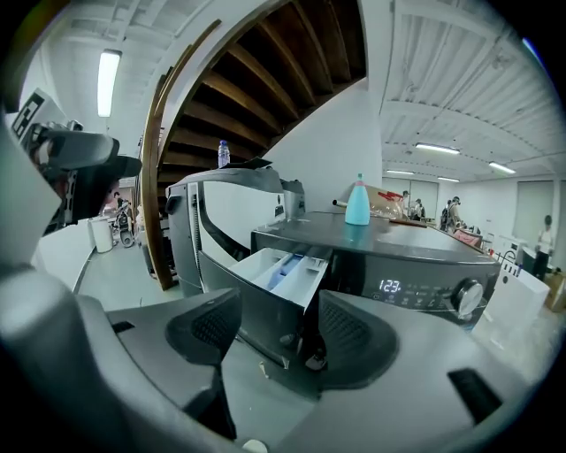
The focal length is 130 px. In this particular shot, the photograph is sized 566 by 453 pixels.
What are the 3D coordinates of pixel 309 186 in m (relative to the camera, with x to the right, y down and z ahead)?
(0.332, -0.499, 1.665)

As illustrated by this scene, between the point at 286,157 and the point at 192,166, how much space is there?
1194 mm

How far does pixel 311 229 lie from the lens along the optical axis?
35.1cm

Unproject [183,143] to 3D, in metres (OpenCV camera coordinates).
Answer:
(-0.941, -0.769, 0.979)

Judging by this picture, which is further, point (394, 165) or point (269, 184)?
point (394, 165)

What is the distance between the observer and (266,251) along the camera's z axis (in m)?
0.326

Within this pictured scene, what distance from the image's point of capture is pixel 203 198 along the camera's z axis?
1.822ft

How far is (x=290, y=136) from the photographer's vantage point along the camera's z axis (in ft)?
5.263

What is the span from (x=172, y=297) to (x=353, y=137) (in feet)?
8.621

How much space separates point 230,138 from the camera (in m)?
1.342

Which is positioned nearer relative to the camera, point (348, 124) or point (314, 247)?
point (314, 247)

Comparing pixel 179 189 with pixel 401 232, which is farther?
pixel 179 189

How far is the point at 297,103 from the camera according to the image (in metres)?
1.321

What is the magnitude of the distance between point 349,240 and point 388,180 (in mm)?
5696

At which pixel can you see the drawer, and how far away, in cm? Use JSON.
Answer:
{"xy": [282, 282], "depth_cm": 21.6}

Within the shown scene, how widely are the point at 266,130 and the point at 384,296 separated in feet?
6.277

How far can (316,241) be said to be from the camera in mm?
257

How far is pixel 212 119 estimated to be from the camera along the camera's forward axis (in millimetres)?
960
